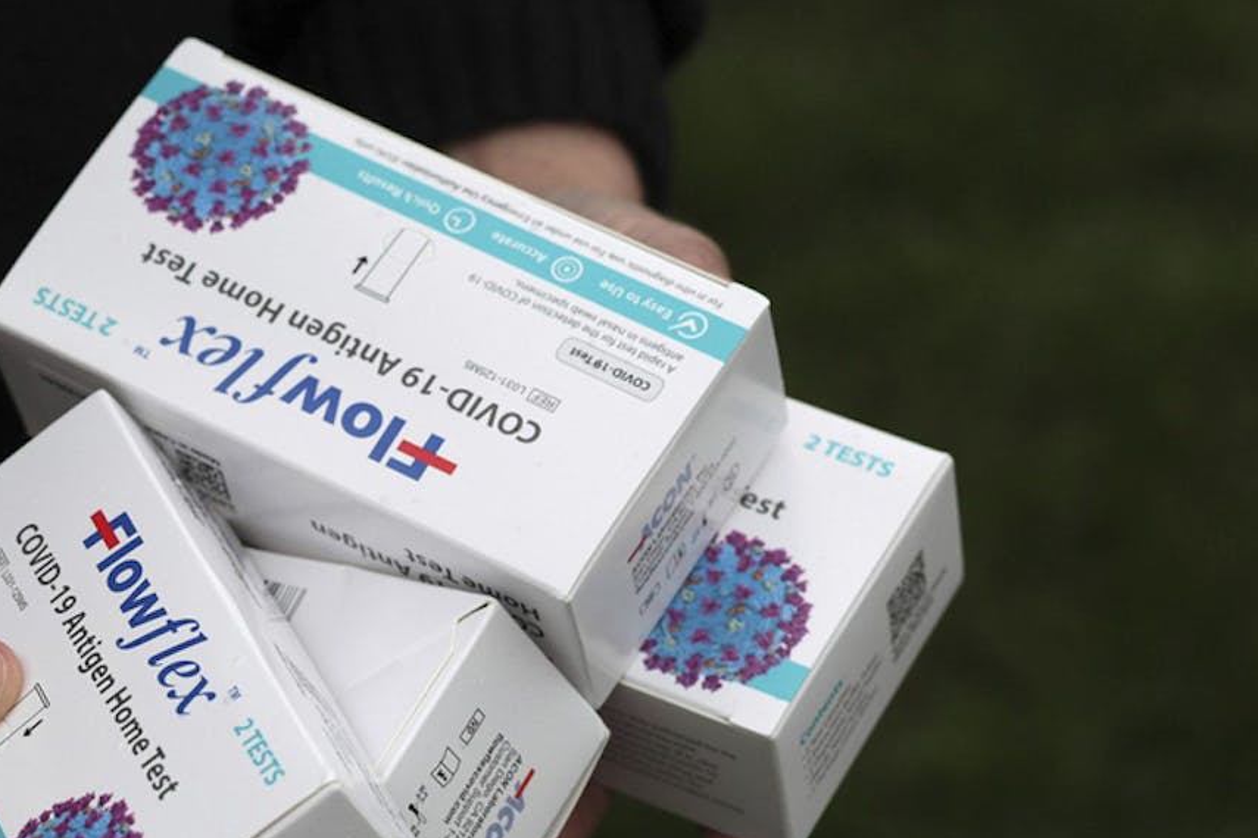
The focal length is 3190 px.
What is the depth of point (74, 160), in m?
0.604
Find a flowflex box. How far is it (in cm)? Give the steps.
Location: (396, 355)
Edge pixels: (56, 210), (729, 505)
Size in pixels = √((729 - 56)² + (505 - 210)²) = 735 px
True size ≈ 13.2 cm
Depth = focal length × true size / size in pixels = 3190 × 13.2 / 735 = 57.3 cm
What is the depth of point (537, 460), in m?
0.554
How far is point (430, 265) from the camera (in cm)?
57.8
